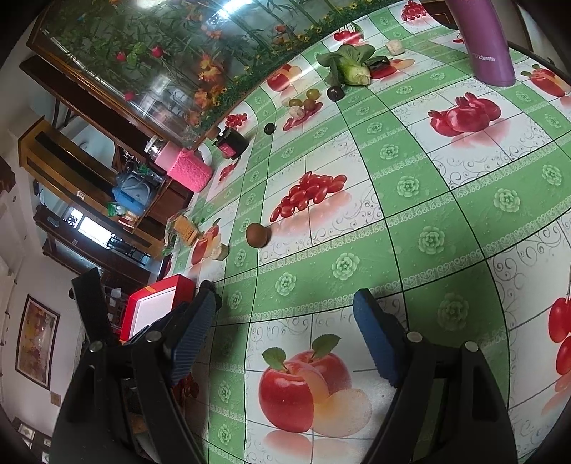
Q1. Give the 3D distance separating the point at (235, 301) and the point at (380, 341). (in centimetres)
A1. roughly 17.5 cm

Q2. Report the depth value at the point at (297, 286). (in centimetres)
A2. roughly 18.0 cm

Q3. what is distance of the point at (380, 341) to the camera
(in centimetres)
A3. roughly 7.5 cm

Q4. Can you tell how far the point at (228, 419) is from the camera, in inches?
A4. roughly 5.7 in

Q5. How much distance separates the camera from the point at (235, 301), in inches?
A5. roughly 8.8 in

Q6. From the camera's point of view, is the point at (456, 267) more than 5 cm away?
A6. yes

